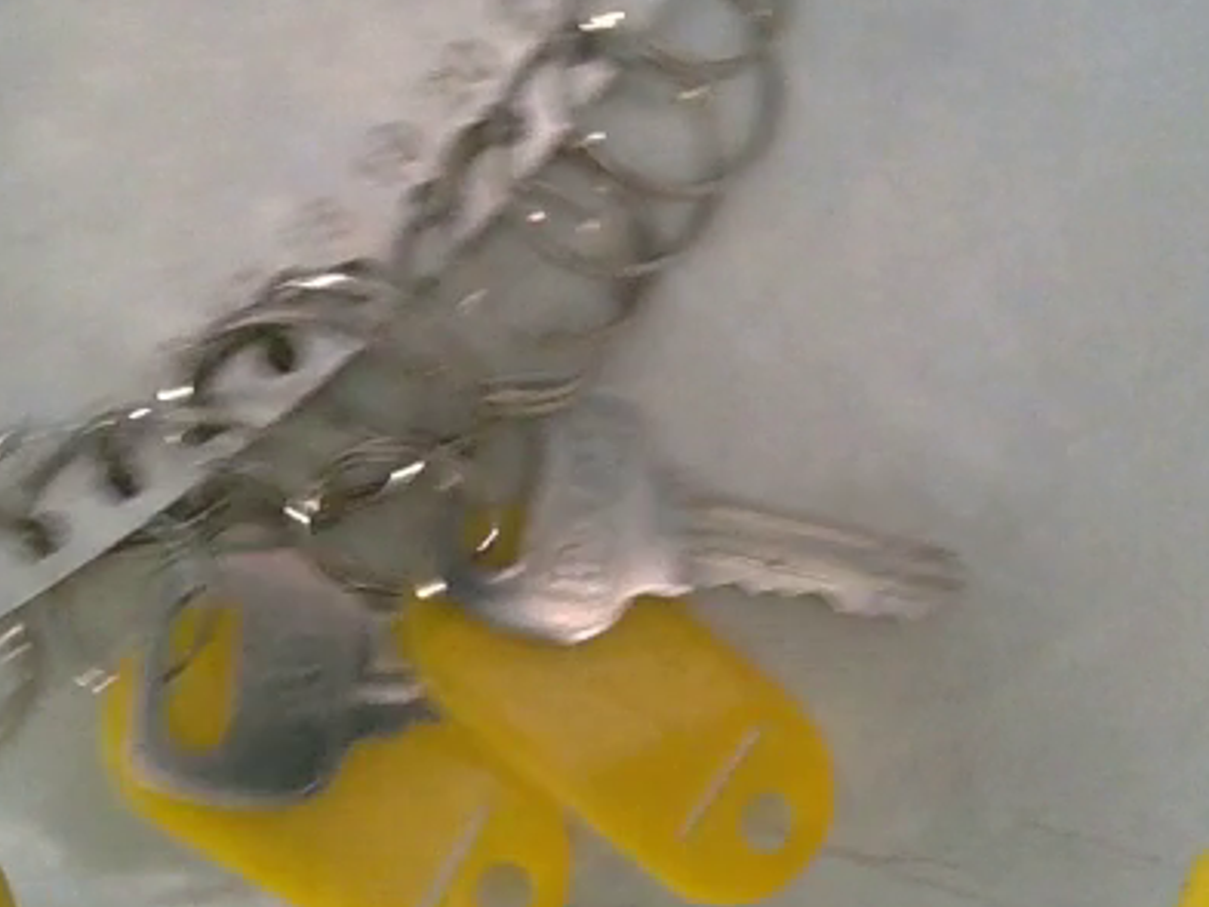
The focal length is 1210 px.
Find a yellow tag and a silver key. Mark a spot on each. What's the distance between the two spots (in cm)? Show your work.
Yellow tag: pixel (653, 730), depth ≈ 11.8 cm
Silver key: pixel (619, 530), depth ≈ 11.9 cm
Offset in the image plane ≈ 2.0 cm
Depth offset = 11.9 - 11.8 = 0.1 cm
Straight-line distance = √(offset in the image plane² + depth offset²) = √(2.0² + 0.1²) = 2.0 cm
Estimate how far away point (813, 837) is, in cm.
12.3
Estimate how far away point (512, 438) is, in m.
0.117
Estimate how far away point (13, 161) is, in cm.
11.0
